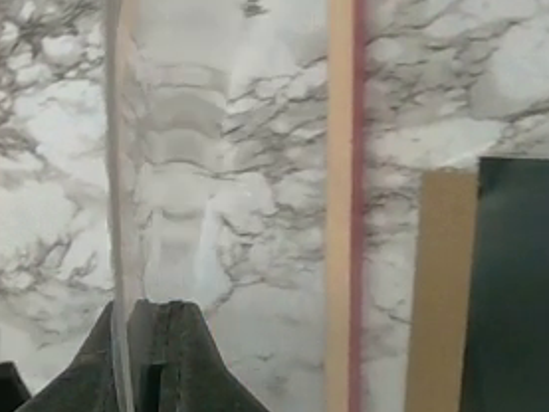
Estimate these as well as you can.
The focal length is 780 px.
(1) Find which of point <371, 189> and point <58, 193> lies farther from the camera.
Solution: point <58, 193>
(2) What's the distance to point <494, 125> from the camera position? (in millimeters)
Solution: 434
(3) If I'm looking through this camera, how far away is point <230, 327>? (in millimeters)
Solution: 503
(4) What's the depth of point <343, 309> in this frame? (in millimeters)
Solution: 467
(5) Tell me how far into the scene point <328, 256> sits, measured from the camera. (in millimeters)
Solution: 471
